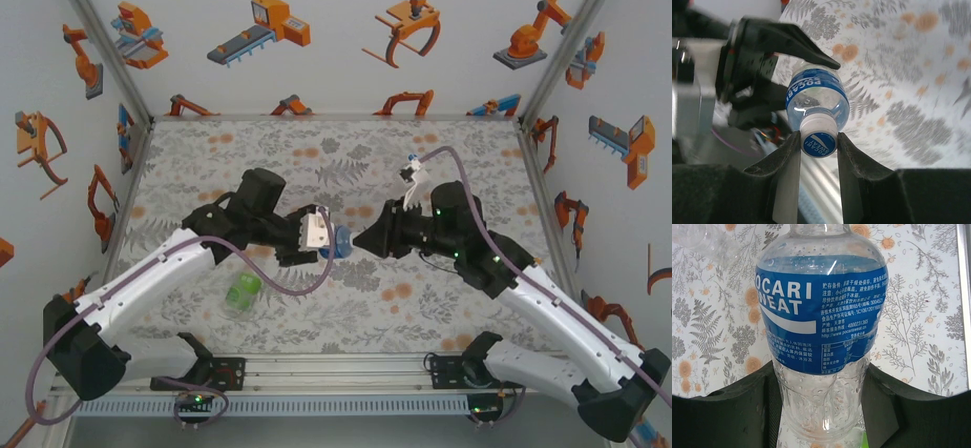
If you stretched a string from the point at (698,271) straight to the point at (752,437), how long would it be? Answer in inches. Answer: 18.7 inches.
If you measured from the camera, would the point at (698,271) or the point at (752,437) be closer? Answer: The point at (752,437).
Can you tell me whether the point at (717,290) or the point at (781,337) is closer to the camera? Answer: The point at (781,337).
